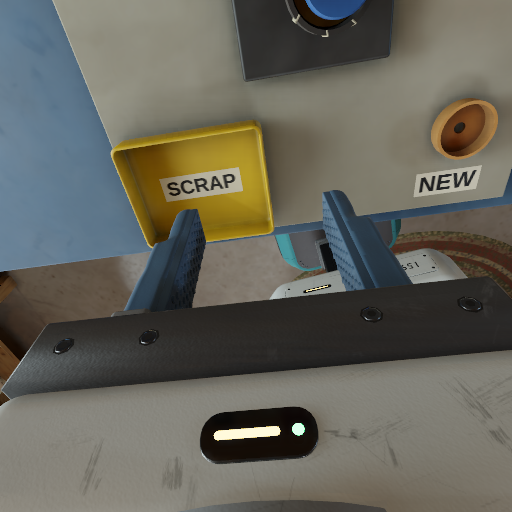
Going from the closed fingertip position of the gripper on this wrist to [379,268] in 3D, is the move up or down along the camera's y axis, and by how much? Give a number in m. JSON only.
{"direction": "down", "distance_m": 0.023}

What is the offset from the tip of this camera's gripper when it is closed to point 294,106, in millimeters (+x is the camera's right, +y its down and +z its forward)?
(35, -129, 155)

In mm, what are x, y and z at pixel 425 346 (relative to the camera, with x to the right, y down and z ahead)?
(33, 17, 62)

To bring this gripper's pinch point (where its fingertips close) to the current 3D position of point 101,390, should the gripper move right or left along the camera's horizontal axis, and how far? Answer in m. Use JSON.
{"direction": "left", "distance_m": 0.034}

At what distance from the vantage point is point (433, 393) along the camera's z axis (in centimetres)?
5.3

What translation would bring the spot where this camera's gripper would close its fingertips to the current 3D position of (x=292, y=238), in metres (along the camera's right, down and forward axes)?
(0.124, -0.042, 0.955)

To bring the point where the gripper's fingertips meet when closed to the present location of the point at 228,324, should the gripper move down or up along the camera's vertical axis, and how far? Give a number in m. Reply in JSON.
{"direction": "down", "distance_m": 0.035}

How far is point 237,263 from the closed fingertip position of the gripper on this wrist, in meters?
1.357

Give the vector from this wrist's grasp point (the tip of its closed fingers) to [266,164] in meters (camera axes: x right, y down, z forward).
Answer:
(0.009, -0.081, 0.189)

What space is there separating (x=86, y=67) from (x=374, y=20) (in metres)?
0.258

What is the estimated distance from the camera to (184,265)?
0.126m

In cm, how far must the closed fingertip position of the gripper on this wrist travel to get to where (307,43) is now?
20.0

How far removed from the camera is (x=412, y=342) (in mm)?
63

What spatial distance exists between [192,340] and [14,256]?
1.579 ft

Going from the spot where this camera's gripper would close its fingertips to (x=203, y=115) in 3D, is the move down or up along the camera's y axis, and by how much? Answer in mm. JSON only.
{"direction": "up", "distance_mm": 122}

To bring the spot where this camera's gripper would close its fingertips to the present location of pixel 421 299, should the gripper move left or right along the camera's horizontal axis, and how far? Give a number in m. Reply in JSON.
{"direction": "right", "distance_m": 0.034}

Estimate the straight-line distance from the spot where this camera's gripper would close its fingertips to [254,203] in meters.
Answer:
0.216

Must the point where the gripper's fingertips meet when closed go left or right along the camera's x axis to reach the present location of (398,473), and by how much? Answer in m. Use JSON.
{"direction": "right", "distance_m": 0.017}

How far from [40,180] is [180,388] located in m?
0.408

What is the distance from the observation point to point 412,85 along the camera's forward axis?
0.308 m
